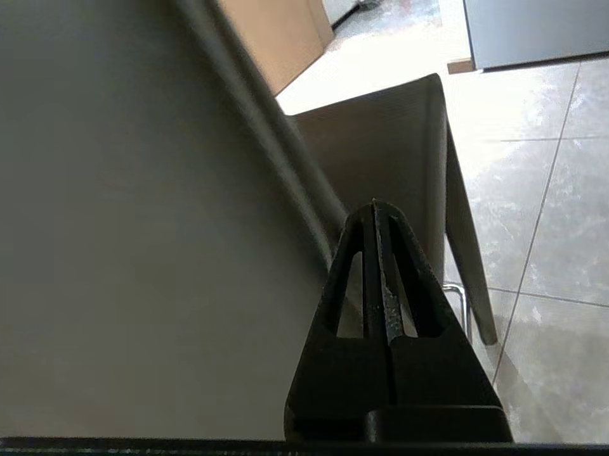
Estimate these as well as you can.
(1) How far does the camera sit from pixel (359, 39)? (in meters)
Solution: About 2.496 meters.
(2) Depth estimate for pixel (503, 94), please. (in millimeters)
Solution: Roughly 1394 millimeters.
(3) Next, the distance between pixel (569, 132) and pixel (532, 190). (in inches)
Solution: Estimated: 10.6 inches.
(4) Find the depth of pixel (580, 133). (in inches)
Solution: Estimated at 42.1 inches.
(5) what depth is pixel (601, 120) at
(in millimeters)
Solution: Approximately 1077 millimeters.
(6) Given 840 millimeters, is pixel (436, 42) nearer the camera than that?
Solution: No.
